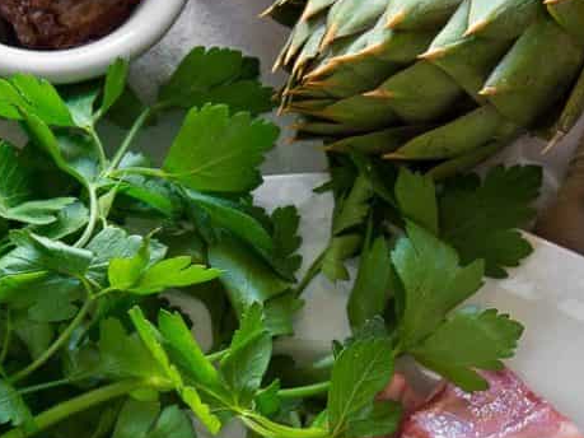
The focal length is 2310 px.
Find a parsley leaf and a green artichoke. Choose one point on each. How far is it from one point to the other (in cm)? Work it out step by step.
Parsley leaf: pixel (429, 284), depth: about 65.2 cm
Green artichoke: pixel (443, 21), depth: about 63.3 cm
Difference in the image plane: about 7.0 cm
Depth difference = 65.2 - 63.3 = 1.9 cm
Distance = sqrt(difference in the image plane^2 + depth difference^2) = sqrt(7.0^2 + 1.9^2) = 7.3 cm
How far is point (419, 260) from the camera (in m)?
0.652
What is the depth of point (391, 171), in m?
0.668
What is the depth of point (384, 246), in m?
0.664
